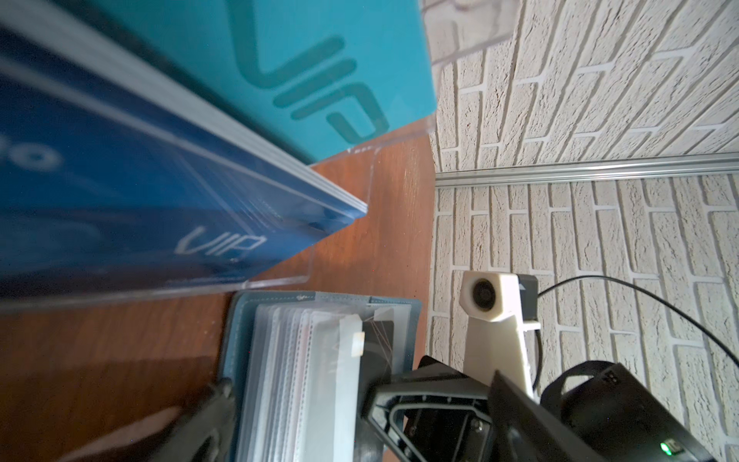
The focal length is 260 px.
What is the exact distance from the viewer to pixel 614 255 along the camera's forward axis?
59.3 centimetres

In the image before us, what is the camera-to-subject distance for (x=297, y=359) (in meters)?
0.10

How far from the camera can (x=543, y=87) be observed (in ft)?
1.56

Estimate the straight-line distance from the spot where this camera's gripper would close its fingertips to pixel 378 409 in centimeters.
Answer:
4.9

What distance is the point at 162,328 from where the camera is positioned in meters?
0.08

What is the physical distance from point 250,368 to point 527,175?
0.79m

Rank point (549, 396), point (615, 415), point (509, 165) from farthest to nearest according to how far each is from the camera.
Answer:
point (509, 165) > point (549, 396) > point (615, 415)

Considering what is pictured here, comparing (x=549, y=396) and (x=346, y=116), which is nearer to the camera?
(x=346, y=116)

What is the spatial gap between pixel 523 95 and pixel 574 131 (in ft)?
0.56

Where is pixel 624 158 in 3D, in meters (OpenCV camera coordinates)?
(0.622, -0.183, 0.616)

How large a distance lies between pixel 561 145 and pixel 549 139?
3.9cm

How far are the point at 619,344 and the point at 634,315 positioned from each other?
0.07 metres

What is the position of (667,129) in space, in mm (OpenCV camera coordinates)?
(615, -210, 523)

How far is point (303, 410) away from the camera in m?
0.10

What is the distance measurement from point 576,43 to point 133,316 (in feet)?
1.96

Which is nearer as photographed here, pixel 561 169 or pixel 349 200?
pixel 349 200

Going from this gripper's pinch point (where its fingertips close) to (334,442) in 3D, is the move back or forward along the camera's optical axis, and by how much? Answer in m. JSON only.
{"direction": "forward", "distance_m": 0.025}

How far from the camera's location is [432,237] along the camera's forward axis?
2.461ft

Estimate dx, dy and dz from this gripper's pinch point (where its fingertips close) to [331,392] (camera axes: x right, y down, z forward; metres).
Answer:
(-0.013, 0.013, 0.022)

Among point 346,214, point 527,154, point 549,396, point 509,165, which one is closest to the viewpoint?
point 346,214

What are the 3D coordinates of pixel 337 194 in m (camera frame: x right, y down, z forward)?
(-0.007, -0.012, 0.071)

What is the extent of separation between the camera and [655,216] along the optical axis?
589mm

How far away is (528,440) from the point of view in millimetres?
73

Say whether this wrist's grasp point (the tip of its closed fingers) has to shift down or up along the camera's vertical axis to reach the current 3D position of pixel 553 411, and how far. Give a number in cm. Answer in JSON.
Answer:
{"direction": "down", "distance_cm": 6.9}

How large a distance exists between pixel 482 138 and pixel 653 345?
0.53m

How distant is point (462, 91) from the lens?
502 mm
